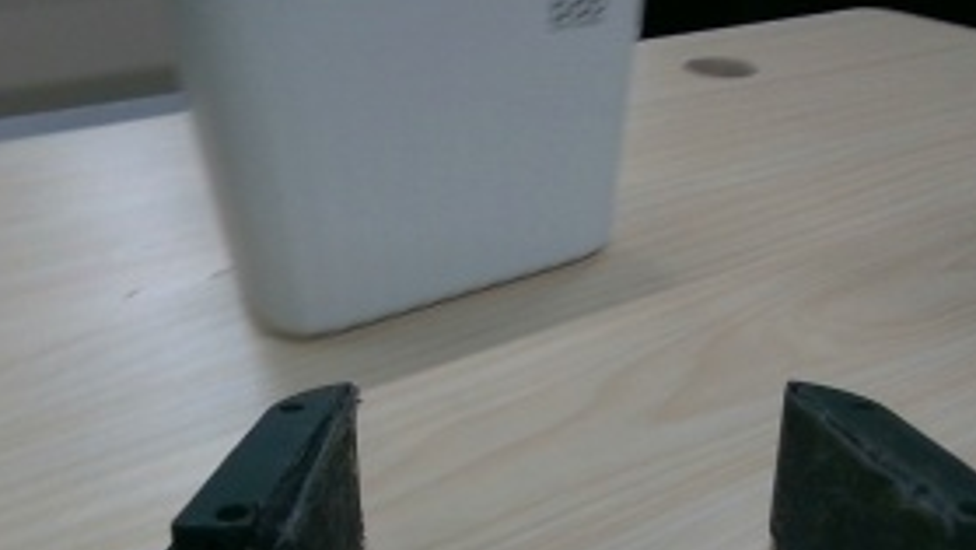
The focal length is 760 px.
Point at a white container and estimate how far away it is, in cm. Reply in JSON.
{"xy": [404, 89], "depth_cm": 21.7}
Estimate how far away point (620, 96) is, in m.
0.260
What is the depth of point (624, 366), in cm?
24.6
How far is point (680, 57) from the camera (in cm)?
53.9
